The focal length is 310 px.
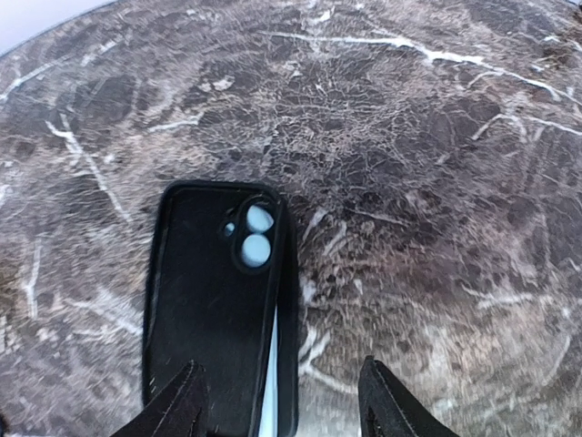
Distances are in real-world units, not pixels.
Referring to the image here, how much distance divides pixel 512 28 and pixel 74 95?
0.446 meters

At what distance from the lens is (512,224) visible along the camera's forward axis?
6.97 inches

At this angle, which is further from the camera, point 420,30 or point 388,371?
point 420,30

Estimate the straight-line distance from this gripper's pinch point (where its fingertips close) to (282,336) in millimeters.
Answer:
73

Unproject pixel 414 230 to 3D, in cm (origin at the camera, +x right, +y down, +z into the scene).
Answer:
(8.3, 0.7, 18.5)

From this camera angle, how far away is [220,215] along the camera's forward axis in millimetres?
165

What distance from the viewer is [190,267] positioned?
6.46 inches

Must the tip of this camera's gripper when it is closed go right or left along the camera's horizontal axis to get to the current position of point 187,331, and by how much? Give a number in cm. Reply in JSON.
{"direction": "left", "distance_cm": 5.2}

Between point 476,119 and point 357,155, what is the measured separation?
0.103 m

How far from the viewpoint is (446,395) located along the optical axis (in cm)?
15.9

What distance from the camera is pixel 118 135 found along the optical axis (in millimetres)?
226

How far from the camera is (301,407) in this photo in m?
0.168

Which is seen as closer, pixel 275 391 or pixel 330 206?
pixel 275 391

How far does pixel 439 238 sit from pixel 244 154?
141 millimetres

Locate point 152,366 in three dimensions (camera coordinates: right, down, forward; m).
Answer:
(-0.077, 0.087, 0.160)

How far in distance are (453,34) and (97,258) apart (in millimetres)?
350

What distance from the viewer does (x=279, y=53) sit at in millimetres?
226

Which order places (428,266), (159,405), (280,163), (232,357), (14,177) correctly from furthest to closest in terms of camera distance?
(14,177) > (280,163) > (428,266) > (232,357) > (159,405)

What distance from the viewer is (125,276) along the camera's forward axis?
0.199 metres

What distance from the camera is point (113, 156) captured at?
22.2cm

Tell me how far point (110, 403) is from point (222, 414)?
105 mm

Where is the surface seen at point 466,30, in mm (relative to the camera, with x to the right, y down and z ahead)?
(170, -174, 216)

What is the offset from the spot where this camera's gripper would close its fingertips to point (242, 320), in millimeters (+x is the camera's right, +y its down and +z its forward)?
(-21, -1, 59)

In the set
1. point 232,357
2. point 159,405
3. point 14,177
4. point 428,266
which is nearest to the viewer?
point 159,405

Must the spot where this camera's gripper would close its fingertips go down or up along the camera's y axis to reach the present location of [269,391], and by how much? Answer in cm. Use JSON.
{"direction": "down", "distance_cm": 3.9}

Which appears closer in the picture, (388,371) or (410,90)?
(388,371)

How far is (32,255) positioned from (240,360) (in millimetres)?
214
